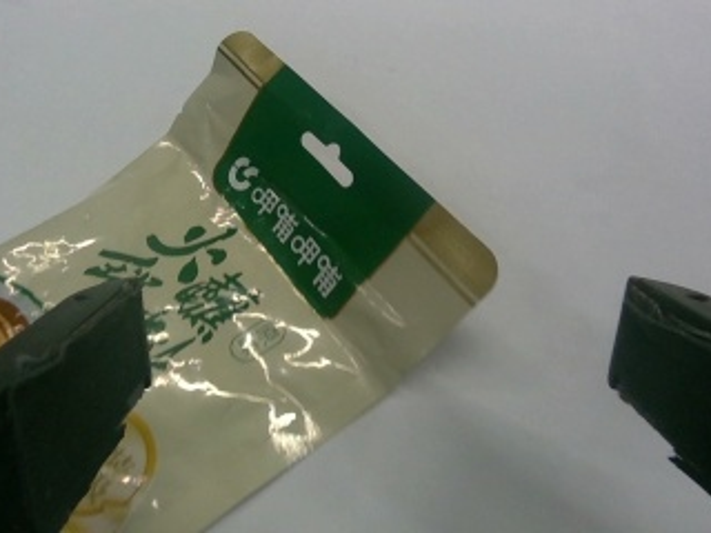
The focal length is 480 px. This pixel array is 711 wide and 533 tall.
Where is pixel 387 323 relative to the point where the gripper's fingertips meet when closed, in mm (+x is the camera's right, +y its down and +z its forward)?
(5, 7, 24)

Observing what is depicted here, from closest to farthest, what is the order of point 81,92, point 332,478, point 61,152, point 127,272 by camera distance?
point 332,478 → point 127,272 → point 61,152 → point 81,92

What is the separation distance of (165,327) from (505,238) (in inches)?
4.47

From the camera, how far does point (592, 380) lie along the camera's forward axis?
14.0 cm

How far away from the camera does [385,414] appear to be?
0.443 feet

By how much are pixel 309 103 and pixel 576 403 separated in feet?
0.388

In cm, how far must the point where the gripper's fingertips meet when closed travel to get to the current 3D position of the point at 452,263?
2.7

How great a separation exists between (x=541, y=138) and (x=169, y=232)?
0.143m

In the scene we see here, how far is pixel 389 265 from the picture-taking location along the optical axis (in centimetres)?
13.6

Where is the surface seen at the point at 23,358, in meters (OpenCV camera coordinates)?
(-0.044, 0.012, 0.062)

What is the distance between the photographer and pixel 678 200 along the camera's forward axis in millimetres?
174

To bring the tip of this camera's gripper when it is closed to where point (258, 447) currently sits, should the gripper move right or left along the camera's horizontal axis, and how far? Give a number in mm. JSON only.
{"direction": "left", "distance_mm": 30}

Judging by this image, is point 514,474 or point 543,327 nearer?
point 514,474

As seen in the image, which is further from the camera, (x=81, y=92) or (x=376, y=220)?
(x=81, y=92)

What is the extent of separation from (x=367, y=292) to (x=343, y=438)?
0.135 ft

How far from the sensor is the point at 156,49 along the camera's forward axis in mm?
231

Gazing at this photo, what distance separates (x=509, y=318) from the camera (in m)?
0.150

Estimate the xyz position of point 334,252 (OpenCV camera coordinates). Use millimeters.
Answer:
(-6, -4, 145)

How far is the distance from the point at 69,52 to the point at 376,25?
153 millimetres

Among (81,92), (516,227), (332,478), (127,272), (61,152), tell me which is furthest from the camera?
(81,92)

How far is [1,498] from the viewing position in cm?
5.7

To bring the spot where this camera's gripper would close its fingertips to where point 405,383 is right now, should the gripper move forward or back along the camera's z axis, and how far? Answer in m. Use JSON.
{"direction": "forward", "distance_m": 0.027}

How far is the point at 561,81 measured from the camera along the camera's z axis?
0.209 metres

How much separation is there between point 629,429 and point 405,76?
0.523 feet

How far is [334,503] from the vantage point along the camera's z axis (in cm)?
12.3

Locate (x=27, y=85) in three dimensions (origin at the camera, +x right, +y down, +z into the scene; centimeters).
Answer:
(-15.4, -8.5, 21.9)
